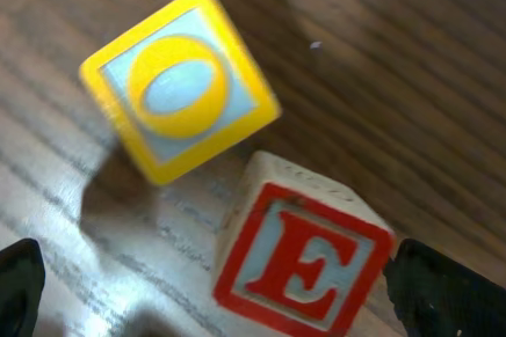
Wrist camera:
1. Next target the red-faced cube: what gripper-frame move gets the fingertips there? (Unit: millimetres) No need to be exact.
right 19 mm, up 19 mm, back 13 mm
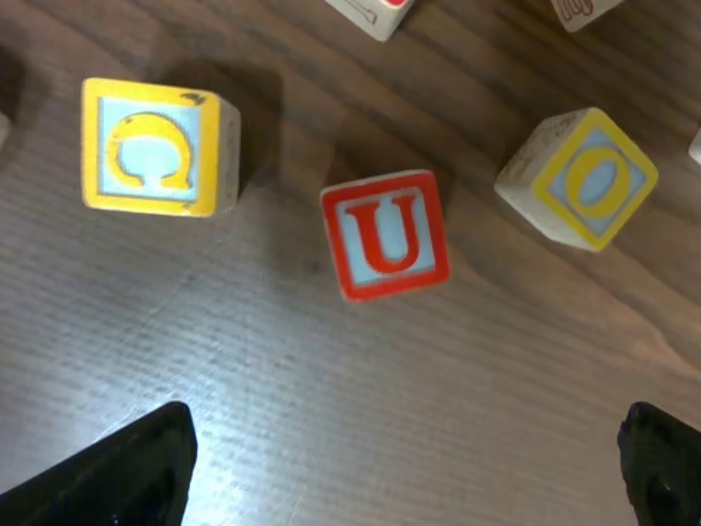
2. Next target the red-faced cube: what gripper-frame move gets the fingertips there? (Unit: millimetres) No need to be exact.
left 5 mm, up 31 mm, forward 44 mm
